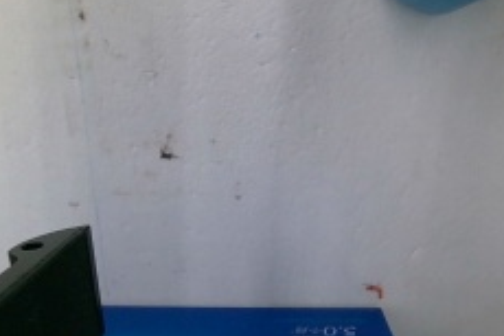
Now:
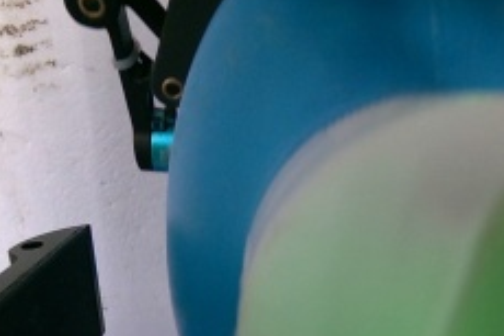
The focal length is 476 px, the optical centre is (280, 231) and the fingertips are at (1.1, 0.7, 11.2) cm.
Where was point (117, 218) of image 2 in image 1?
[268, 83]
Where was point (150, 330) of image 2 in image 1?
[286, 230]
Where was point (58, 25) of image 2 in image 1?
out of view
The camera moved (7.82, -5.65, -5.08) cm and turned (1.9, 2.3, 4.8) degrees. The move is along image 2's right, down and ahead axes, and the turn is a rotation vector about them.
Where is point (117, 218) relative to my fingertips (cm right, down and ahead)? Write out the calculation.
In image 1: (268, 83)
Lens distortion: small
Without the rotation = (268, 83) rotated by (-1.9, -2.3, -4.8) degrees = (237, 102)
Disparity in x = 237 − 117 = 120 px
Pixels from centre = 237 − 280 = -43 px
Depth = (focal length × move right − pixels from centre × move ahead) ÷ disparity = (476 × 7.82 − (-43) × (-5.08)) ÷ 120 = (3722.32 − 218.44) ÷ 120 = 3503.88 ÷ 120 = 29.2 cm
Right of the camera = (x − centre x) × depth ÷ focal length = (117 − 280) × 29.2 ÷ 476 = -10.0 cm
Down from the camera = (y − centre y) × depth ÷ focal length = (218 − 231) × 29.2 ÷ 476 = -0.8 cm
Offset = (right, down, depth) − fingertips = (-10.0, -0.8, 29.2) − (1.1, 0.7, 11.2) = (-11.1, -1.5, 18.0) cm
Between the fingers? no
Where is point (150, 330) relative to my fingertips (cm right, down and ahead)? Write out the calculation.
In image 1: (286, 230)
Lens distortion: small
Without the rotation = (286, 230) rotated by (-1.9, -2.3, -4.8) degrees = (267, 246)
Disparity in x = 267 − 150 = 117 px
Pixels from centre = 267 − 280 = -13 px
Depth = (focal length × move right − pixels from centre × move ahead) ÷ disparity = (476 × 7.82 − (-13) × (-5.08)) ÷ 117 = (3722.32 − 66.04) ÷ 117 = 3656.28 ÷ 117 = 31.3 cm
Right of the camera = (x − centre x) × depth ÷ focal length = (150 − 280) × 31.3 ÷ 476 = -8.5 cm
Down from the camera = (y − centre y) × depth ÷ focal length = (330 − 231) × 31.3 ÷ 476 = 6.5 cm
Offset = (right, down, depth) − fingertips = (-8.5, 6.5, 31.3) − (1.1, 0.7, 11.2) = (-9.6, 5.8, 20.1) cm
Between the fingers? no
